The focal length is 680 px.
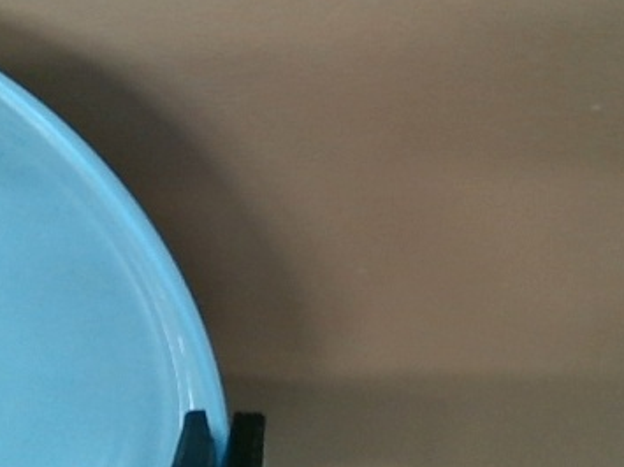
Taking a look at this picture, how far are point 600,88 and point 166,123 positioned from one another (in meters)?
0.092

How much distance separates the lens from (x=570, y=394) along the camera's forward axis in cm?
16.1

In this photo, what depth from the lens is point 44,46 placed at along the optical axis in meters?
0.153

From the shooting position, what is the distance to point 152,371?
17.4 centimetres

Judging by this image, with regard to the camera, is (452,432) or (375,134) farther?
(452,432)

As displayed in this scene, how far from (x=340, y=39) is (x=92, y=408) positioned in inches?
4.67

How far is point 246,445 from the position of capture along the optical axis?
14.2 cm

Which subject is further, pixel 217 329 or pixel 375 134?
pixel 217 329

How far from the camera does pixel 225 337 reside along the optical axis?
0.571 feet

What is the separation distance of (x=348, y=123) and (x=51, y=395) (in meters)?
0.113

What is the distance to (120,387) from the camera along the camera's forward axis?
0.588 ft

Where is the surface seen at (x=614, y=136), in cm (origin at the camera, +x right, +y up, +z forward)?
(6.0, 1.9, 13.7)

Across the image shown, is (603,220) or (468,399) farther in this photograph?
(468,399)

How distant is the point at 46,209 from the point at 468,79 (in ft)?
0.339

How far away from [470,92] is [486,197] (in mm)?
23

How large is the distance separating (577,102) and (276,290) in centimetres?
7.8

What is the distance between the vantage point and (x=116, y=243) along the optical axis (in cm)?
16.2

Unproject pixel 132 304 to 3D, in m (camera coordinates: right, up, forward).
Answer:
(-0.045, -0.018, 0.169)

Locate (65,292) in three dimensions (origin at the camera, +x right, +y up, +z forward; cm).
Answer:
(-6.4, -1.5, 17.3)

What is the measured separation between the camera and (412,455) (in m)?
0.176

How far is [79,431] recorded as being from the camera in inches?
7.42
